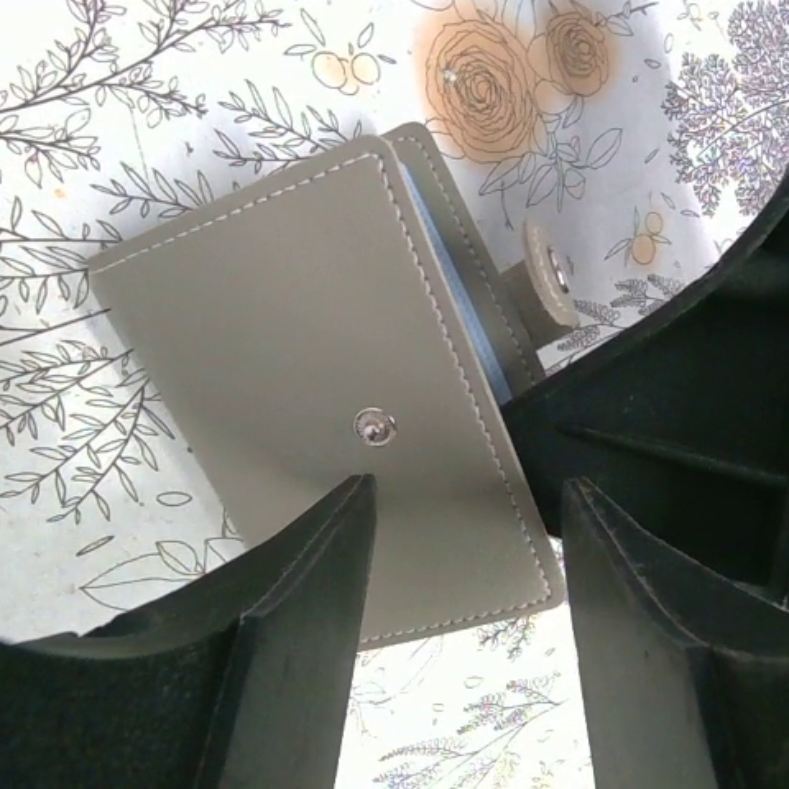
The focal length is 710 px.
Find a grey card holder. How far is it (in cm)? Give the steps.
Pixel: (290, 313)
Endpoints: (250, 188), (467, 626)
Span in pixels = sqrt((467 - 250)^2 + (626 - 188)^2) = 489 px
True span ≈ 10.1 cm
Distance from the camera = focal length * true span / span in pixels = 710 * 10.1 / 489 = 14.7 cm
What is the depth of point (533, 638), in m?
0.23
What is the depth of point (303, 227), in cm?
13.5
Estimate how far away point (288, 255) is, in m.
0.14
